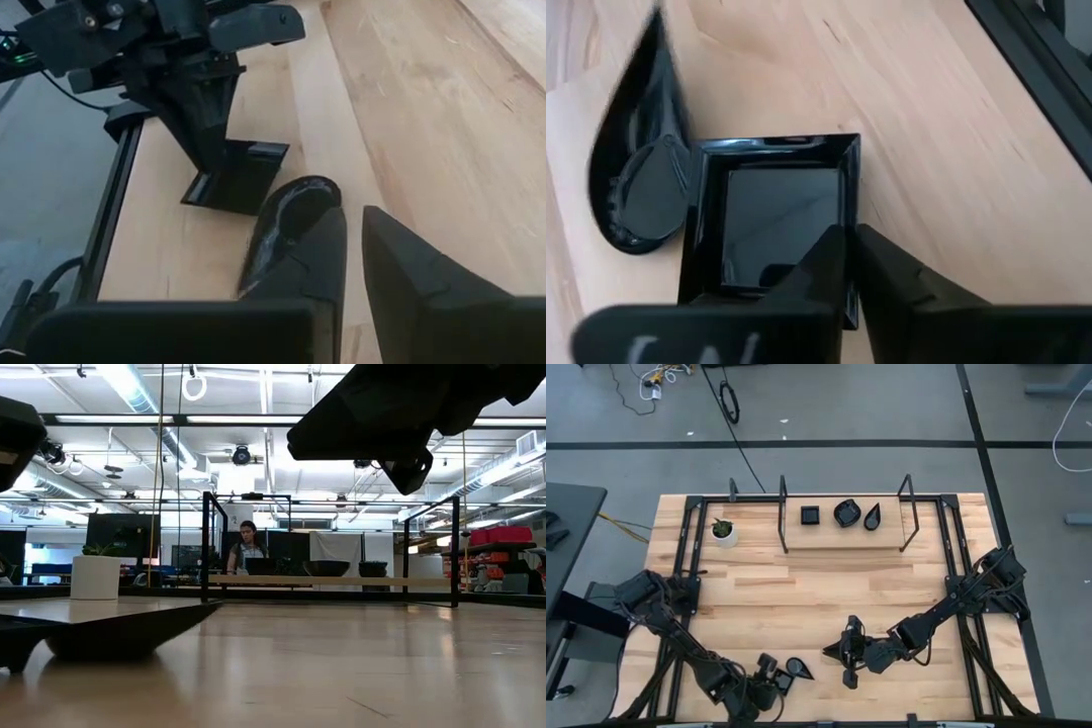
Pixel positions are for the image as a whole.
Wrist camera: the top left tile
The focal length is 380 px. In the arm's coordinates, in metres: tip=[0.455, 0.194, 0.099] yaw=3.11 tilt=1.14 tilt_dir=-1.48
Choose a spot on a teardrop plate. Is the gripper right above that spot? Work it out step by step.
Teardrop plate: at (293, 220)
Going straight down, the gripper lands at: (394, 344)
Gap right in the image ≈ -0.051 m
Gap up in the image ≈ 0.071 m
Image right, in the arm's axes = (cos(yaw), sin(yaw)) = (cos(3.11), sin(3.11)) = (-1.000, 0.032)
Image up, in the arm's axes = (-sin(yaw), cos(yaw)) = (-0.032, -1.000)
Move = gap right * image right + gap up * image up = -0.051 * (-1.000, 0.032) + 0.071 * (-0.032, -1.000) = (0.049, -0.073) m
New position = tip + move = (0.455, 0.194) + (0.049, -0.073) = (0.504, 0.121) m
Distance to move = sqrt(0.049^2 + (-0.073)^2) = 0.088 m
Lined up (within 0.02 m)? 0.088 >= 0.02, so no
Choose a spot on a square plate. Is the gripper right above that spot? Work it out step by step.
Square plate: at (246, 184)
Going straight down, the gripper lands at: (394, 344)
Gap right in the image ≈ -0.087 m
Gap up in the image ≈ 0.107 m
Image right, in the arm's axes = (cos(yaw), sin(yaw)) = (cos(3.11), sin(3.11)) = (-1.000, 0.032)
Image up, in the arm's axes = (-sin(yaw), cos(yaw)) = (-0.032, -1.000)
Move = gap right * image right + gap up * image up = -0.087 * (-1.000, 0.032) + 0.107 * (-0.032, -1.000) = (0.084, -0.110) m
New position = tip + move = (0.455, 0.194) + (0.084, -0.110) = (0.539, 0.084) m
Distance to move = sqrt(0.084^2 + (-0.110)^2) = 0.138 m
Lined up (within 0.02 m)? 0.138 >= 0.02, so no
